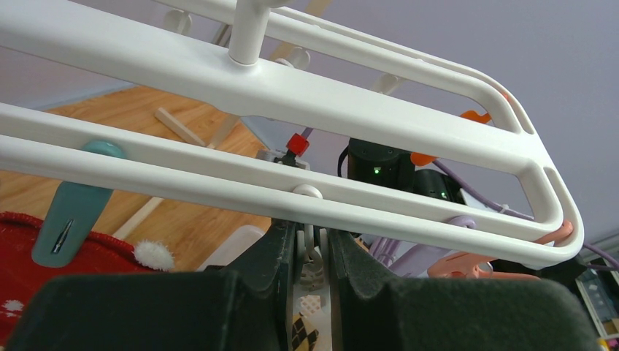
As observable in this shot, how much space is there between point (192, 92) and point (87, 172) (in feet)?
0.150

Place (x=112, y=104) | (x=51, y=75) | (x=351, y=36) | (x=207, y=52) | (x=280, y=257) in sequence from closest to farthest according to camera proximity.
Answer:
(x=280, y=257)
(x=207, y=52)
(x=351, y=36)
(x=51, y=75)
(x=112, y=104)

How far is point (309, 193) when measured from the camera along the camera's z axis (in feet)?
0.365

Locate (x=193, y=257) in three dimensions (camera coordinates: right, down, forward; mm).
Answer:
(-221, 143, 569)

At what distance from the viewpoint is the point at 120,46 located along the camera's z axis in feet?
0.353

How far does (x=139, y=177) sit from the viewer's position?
94mm

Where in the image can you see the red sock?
(25,256)

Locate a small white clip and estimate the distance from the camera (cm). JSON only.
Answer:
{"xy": [314, 267], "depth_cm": 12.3}

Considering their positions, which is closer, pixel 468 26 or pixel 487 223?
pixel 487 223

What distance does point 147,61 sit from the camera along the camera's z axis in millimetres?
110

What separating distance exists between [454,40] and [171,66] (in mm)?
698

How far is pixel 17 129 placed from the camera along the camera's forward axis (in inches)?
3.72

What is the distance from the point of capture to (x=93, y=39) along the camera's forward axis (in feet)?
0.345

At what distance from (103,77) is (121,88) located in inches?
1.86

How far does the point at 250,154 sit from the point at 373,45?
2.184 feet

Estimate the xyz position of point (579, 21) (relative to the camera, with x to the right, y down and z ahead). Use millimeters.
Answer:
(488, -289, 573)

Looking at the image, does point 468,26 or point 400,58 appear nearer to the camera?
point 400,58

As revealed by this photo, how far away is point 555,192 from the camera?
0.159 meters

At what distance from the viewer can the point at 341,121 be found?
13.7cm

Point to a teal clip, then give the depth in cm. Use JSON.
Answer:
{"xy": [73, 219], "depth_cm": 11.0}
